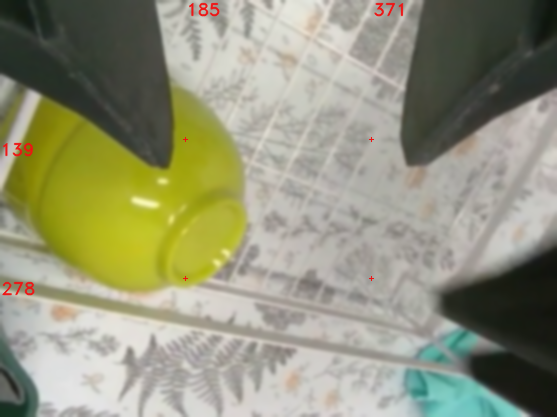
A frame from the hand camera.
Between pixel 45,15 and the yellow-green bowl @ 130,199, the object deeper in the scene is the yellow-green bowl @ 130,199.
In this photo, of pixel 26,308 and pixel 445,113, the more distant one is pixel 26,308.
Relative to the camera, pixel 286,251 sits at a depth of 19 inches.
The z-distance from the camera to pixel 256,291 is 20 inches.
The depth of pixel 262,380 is 21 inches.
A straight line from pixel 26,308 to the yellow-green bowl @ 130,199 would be 7 inches long.
